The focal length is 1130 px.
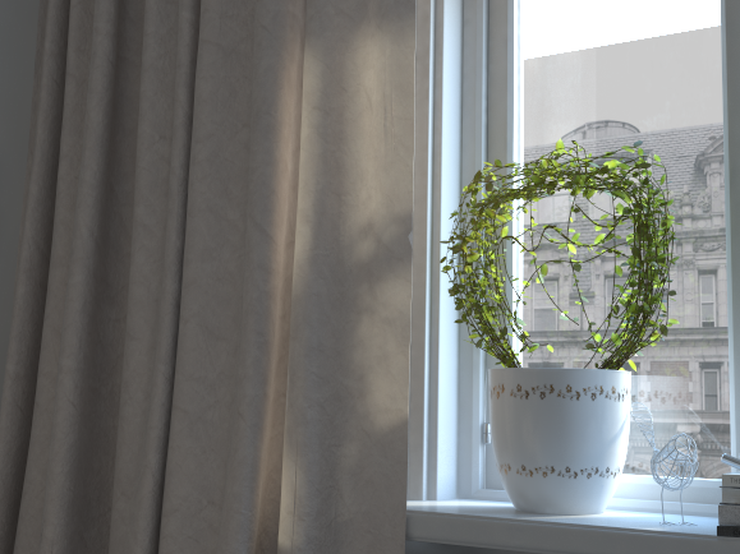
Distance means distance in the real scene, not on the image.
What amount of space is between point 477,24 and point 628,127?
1.10 feet

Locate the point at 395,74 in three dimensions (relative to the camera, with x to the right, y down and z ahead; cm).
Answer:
(4, -31, 171)

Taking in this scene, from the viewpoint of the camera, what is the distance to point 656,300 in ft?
5.45

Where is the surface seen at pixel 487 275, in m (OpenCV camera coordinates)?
(0.19, 0.00, 1.86)

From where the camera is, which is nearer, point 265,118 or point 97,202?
point 265,118

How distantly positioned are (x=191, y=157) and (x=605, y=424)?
79cm

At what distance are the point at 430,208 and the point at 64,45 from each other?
2.61ft

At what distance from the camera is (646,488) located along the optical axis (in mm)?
1754

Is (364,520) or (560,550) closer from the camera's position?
(560,550)

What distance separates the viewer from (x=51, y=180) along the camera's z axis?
2.11 meters

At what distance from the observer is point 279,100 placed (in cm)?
178

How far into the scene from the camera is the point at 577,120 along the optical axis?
6.28 ft

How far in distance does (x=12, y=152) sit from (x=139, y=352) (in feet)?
2.50

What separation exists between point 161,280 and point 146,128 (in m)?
0.27

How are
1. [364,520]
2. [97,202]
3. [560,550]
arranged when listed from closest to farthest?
[560,550]
[364,520]
[97,202]

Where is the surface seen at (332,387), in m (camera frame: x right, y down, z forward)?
(-0.06, 0.17, 1.70)

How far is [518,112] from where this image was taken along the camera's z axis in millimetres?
1980

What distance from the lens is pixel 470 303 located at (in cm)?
179

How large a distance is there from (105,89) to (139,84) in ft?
0.30

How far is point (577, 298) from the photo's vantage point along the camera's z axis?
1880 mm

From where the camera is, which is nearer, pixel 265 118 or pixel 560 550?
pixel 560 550

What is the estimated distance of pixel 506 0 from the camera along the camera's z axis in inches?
78.4

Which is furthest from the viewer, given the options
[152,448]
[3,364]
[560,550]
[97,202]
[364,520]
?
[3,364]
